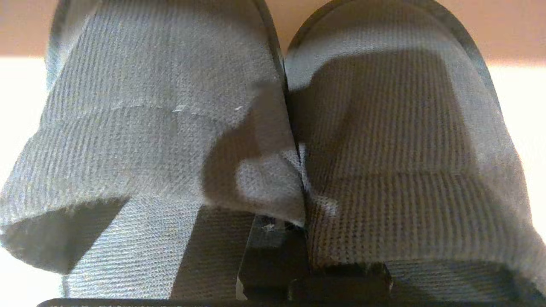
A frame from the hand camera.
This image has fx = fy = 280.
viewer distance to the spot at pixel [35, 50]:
16 centimeters
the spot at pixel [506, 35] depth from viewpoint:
15 centimeters
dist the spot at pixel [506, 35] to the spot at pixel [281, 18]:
12 centimeters
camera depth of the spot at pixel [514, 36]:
15 centimeters
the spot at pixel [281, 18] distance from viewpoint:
16 centimeters
